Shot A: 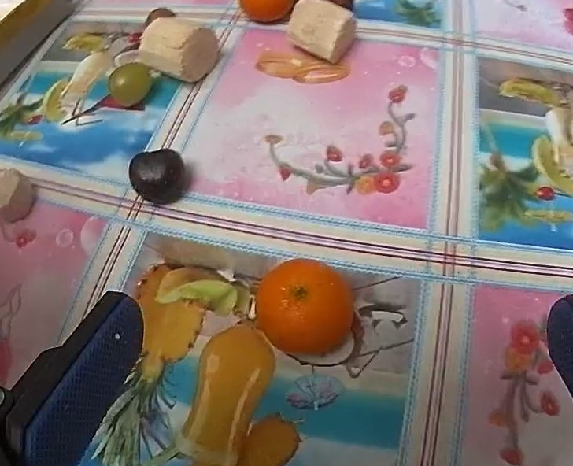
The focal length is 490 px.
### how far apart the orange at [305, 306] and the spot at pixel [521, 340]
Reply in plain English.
Straight-line distance, the orange at [305, 306] to the spot at pixel [521, 340]: 0.088 m.

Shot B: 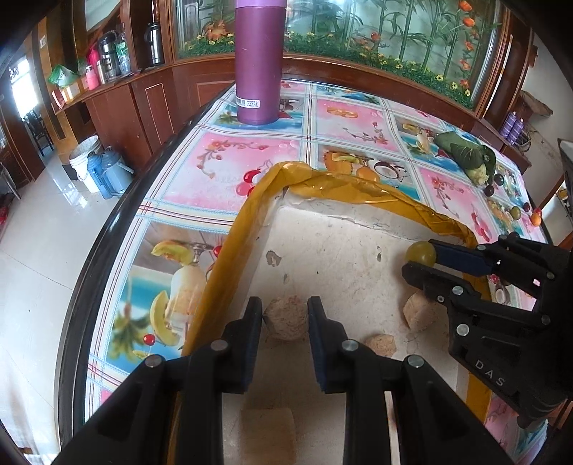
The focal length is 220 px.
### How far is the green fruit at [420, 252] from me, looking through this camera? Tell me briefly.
The green fruit at [420, 252] sits 0.134 m from the camera.

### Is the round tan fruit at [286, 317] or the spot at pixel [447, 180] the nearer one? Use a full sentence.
Weighing the round tan fruit at [286, 317] against the spot at pixel [447, 180] for camera distance, the nearer is the round tan fruit at [286, 317].

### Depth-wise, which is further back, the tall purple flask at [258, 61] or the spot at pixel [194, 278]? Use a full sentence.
Between the tall purple flask at [258, 61] and the spot at pixel [194, 278], the object deeper in the scene is the tall purple flask at [258, 61].

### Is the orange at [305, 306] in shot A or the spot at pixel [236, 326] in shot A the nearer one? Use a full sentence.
Between the orange at [305, 306] in shot A and the spot at pixel [236, 326] in shot A, the lens is nearest to the orange at [305, 306] in shot A.

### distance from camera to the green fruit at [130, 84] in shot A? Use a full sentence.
Relative to the camera, the green fruit at [130, 84] in shot A sits at a depth of 0.247 m.

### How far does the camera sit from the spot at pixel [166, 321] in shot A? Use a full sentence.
Along the camera's viewing axis, the spot at pixel [166, 321] in shot A is 0.194 m out.

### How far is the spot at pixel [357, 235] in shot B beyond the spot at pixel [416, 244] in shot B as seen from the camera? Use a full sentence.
The spot at pixel [357, 235] in shot B is more remote from the camera than the spot at pixel [416, 244] in shot B by 0.033 m.

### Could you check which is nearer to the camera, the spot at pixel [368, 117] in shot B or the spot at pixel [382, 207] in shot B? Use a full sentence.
Weighing the spot at pixel [368, 117] in shot B against the spot at pixel [382, 207] in shot B for camera distance, the nearer is the spot at pixel [382, 207] in shot B.

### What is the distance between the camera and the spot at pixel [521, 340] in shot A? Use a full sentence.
The photo places the spot at pixel [521, 340] in shot A at a depth of 0.174 m.

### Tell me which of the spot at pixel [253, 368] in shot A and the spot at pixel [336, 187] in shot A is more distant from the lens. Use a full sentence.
In terms of distance to the camera, between the spot at pixel [253, 368] in shot A and the spot at pixel [336, 187] in shot A the larger belongs to the spot at pixel [336, 187] in shot A.

